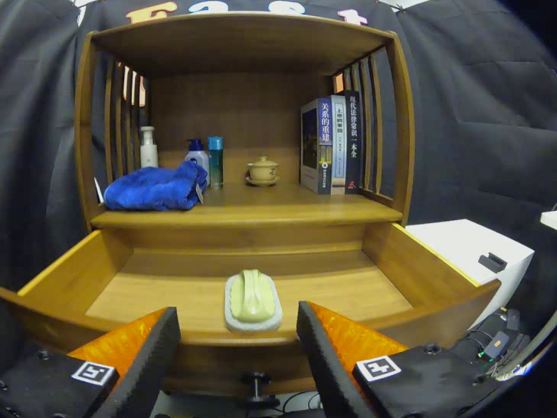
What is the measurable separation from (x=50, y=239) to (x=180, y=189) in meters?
0.748

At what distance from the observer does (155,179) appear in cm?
43.6

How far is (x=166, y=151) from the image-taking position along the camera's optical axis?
2.205 ft

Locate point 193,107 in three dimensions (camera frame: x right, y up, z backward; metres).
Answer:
(-0.239, 0.343, -0.650)

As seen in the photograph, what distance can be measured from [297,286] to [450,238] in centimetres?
56.5

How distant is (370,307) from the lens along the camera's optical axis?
0.348 meters

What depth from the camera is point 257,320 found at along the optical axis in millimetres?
291

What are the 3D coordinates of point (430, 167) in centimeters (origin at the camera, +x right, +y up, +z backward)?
(83.1, 24.8, -115.4)

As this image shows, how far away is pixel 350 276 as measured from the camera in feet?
1.462

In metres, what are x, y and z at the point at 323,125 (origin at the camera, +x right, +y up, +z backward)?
(0.109, 0.218, -0.543)

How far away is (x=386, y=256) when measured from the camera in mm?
445

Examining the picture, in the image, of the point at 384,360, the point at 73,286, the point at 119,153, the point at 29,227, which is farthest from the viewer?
the point at 29,227

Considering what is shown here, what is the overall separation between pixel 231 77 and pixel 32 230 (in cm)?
93.0

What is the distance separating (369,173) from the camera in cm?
56.3

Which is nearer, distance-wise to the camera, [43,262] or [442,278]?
[442,278]

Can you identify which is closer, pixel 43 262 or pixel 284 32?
pixel 284 32

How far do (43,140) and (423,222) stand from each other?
6.013 feet

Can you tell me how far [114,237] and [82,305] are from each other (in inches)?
6.76

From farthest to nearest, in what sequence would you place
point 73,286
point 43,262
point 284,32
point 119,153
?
1. point 43,262
2. point 119,153
3. point 284,32
4. point 73,286

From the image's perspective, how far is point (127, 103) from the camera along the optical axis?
1.478 ft

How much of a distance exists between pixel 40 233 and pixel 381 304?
1077mm

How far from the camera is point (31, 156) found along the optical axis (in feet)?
1.824

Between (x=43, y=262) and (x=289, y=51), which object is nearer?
(x=289, y=51)
